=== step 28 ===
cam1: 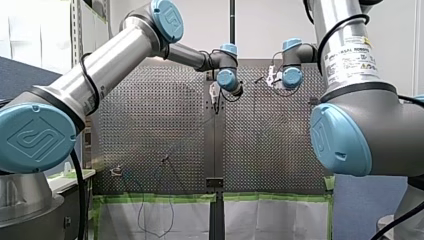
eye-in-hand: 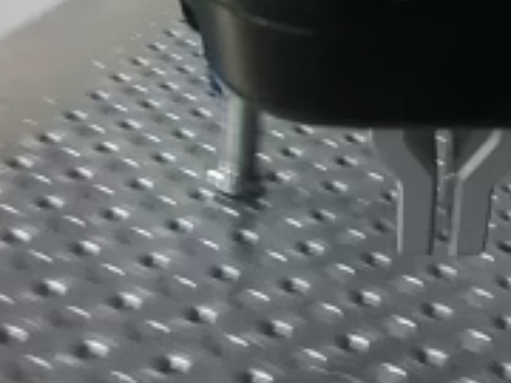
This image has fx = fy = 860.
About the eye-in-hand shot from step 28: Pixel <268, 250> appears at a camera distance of 0.255 m.
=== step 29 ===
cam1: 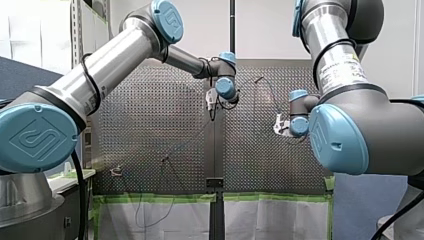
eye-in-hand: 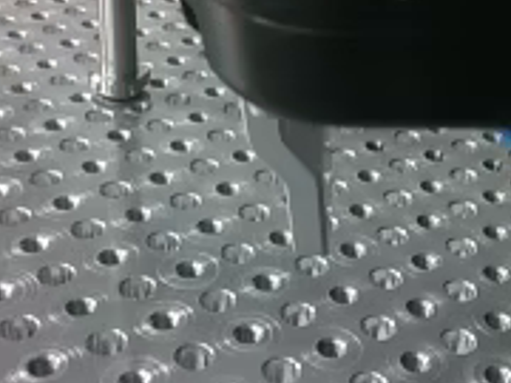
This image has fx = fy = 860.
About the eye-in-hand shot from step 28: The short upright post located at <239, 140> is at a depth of 0.274 m.
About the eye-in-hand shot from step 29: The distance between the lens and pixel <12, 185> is 0.256 m.
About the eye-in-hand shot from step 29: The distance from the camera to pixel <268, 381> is 0.194 m.
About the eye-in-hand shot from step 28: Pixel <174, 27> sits 0.420 m from the camera.
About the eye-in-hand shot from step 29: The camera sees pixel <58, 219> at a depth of 0.242 m.
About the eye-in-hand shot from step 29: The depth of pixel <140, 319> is 0.210 m.
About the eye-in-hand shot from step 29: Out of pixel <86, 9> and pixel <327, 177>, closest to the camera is pixel <327, 177>.
